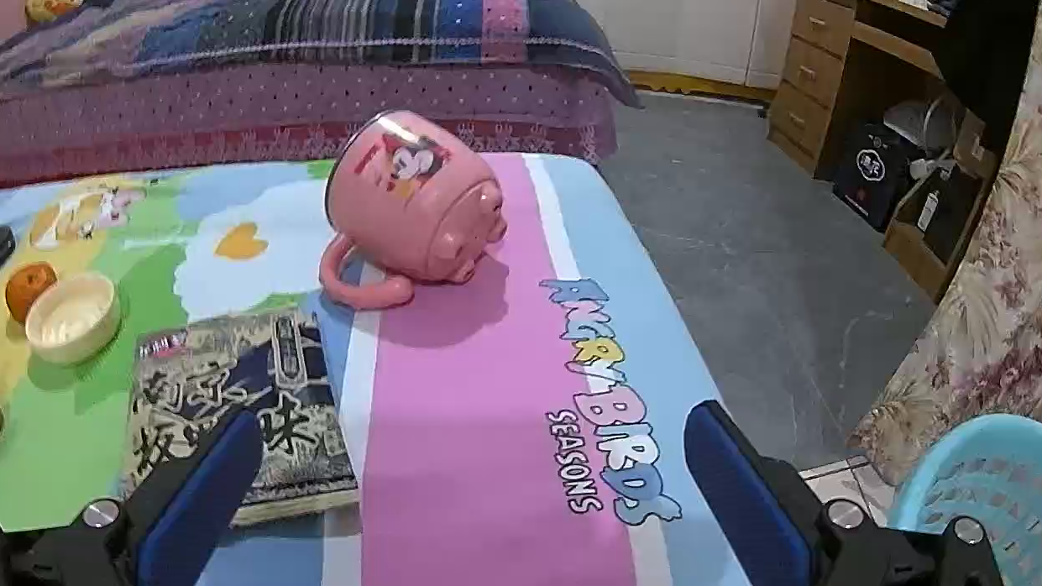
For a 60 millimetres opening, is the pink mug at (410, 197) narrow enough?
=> No
